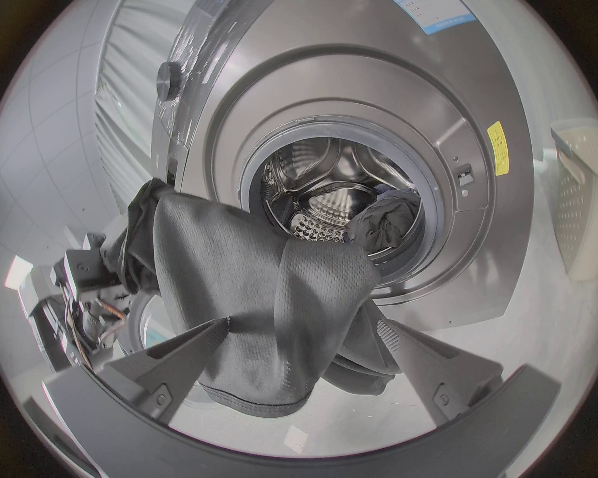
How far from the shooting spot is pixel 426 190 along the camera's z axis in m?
0.147

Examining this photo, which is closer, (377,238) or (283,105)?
(283,105)

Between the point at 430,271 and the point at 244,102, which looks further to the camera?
the point at 430,271

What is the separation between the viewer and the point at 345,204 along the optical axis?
1.882 feet

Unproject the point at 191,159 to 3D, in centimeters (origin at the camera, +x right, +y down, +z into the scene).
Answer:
(-18.5, -13.5, 22.8)

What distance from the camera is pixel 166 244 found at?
0.090 metres

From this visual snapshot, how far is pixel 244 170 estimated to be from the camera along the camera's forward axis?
0.218 meters

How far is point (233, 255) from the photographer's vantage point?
0.092 meters

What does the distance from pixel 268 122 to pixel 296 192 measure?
423 millimetres

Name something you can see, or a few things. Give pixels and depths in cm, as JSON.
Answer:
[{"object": "drum", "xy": [324, 200], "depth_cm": 58.2}]

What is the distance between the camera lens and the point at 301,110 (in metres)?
0.144

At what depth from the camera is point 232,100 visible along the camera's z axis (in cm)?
14.7

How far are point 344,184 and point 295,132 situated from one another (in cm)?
35.9

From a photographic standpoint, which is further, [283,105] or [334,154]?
[334,154]

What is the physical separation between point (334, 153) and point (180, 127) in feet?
1.223

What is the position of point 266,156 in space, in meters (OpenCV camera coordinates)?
(-0.042, -0.104, 0.191)

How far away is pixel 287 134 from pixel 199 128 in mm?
136

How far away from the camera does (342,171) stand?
17.73 inches
